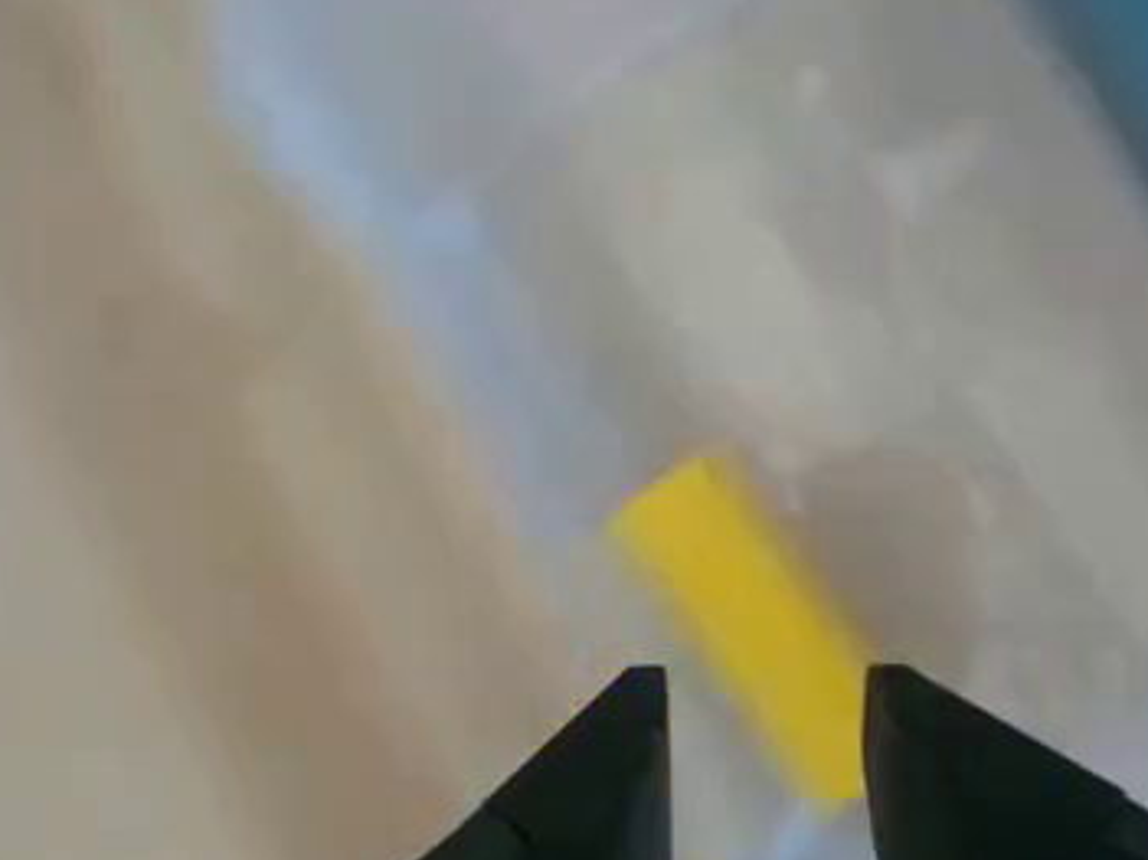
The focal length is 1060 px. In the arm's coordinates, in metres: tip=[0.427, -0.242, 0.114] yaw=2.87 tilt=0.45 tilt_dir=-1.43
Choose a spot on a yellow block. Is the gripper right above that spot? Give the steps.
Yellow block: at (744, 622)
Spot straight below the gripper: (825, 668)
Error right in the picture ≈ -0.016 m
Error up in the picture ≈ 0.008 m
Picture right, in the arm's axes = (cos(yaw), sin(yaw)) = (cos(2.87), sin(2.87)) = (-0.963, 0.268)
Picture up, in the arm's axes = (-sin(yaw), cos(yaw)) = (-0.268, -0.963)
Move = error right * picture right + error up * picture up = -0.016 * (-0.963, 0.268) + 0.008 * (-0.268, -0.963) = (0.013, -0.012) m
New position = tip + move = (0.427, -0.242) + (0.013, -0.012) = (0.440, -0.254) m
Length of the move = sqrt(0.013^2 + (-0.012)^2) = 0.018 m
Lined up (within 0.02 m)? 0.018 < 0.02, so yes
